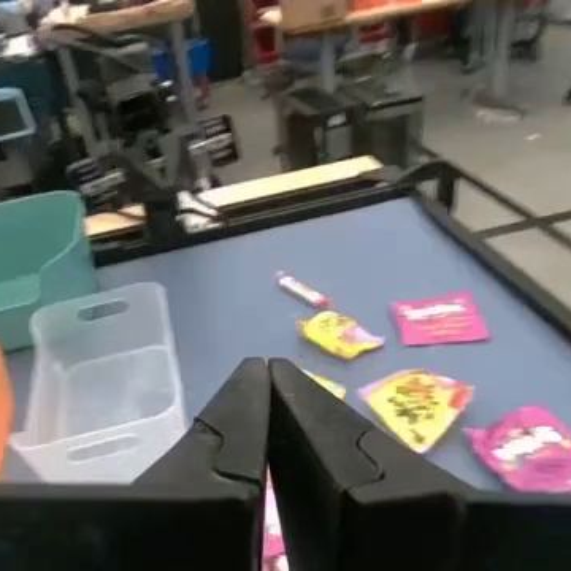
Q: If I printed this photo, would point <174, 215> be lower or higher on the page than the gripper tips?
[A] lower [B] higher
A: B
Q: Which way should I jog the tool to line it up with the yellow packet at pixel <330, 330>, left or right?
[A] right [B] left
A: A
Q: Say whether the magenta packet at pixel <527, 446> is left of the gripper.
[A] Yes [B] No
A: B
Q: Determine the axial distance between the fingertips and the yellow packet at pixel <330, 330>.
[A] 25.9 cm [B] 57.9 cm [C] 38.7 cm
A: C
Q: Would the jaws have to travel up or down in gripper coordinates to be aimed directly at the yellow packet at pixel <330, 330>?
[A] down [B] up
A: A
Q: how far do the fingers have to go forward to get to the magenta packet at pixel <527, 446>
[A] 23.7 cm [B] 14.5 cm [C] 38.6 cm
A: A
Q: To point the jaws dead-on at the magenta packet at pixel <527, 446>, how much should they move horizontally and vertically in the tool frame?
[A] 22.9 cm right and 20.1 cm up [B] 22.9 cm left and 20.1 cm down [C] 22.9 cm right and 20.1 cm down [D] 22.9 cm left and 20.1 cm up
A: C
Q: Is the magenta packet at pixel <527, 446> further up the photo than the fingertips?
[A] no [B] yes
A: A
